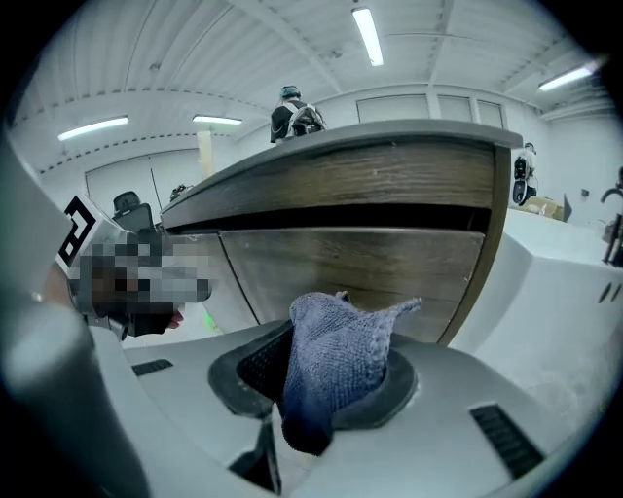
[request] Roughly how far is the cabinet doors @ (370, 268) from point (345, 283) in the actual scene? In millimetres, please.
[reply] 38 mm
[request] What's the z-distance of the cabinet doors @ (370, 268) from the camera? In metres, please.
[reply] 0.153 m
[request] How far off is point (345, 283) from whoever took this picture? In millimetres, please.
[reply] 176 mm
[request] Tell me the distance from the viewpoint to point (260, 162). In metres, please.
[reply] 0.145 m
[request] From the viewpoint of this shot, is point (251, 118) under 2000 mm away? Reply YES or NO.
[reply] NO
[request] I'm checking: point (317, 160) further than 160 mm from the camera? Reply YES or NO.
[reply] NO
